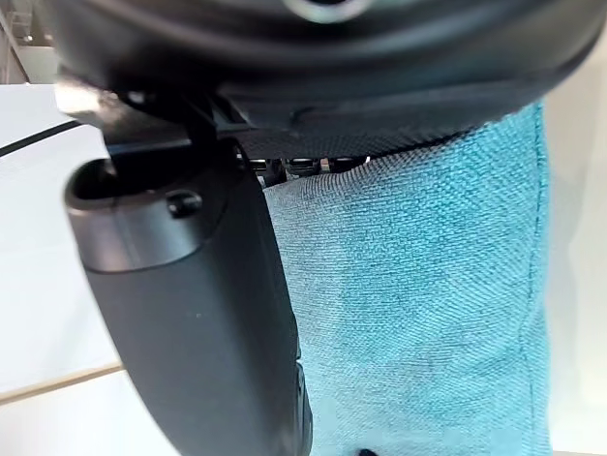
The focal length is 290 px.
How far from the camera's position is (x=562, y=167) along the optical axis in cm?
13.1

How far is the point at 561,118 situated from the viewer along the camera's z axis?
0.417ft

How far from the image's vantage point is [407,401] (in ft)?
0.445

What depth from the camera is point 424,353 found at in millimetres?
122

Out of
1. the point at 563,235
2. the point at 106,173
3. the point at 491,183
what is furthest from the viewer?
the point at 563,235

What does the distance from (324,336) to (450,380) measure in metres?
0.057

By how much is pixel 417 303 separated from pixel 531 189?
0.056 metres

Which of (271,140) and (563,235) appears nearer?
(271,140)

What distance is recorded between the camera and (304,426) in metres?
0.083

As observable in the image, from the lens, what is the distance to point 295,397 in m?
0.075

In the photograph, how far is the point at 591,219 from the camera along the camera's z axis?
130 millimetres

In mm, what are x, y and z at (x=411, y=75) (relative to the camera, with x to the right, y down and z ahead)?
(18, -25, 48)

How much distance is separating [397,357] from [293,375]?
7.1 centimetres

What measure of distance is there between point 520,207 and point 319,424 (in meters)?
0.152

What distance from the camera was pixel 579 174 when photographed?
128mm

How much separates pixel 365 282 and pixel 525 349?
0.240 ft

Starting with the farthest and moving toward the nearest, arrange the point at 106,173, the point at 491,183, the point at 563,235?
the point at 563,235 → the point at 491,183 → the point at 106,173

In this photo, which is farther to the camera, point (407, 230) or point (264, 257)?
point (407, 230)

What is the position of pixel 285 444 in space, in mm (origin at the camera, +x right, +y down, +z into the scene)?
(-4, 52, 69)

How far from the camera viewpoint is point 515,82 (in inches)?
2.03

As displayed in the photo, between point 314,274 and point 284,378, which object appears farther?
point 314,274

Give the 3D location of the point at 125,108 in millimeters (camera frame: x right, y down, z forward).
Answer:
(-30, -20, 50)

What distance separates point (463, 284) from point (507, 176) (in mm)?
41
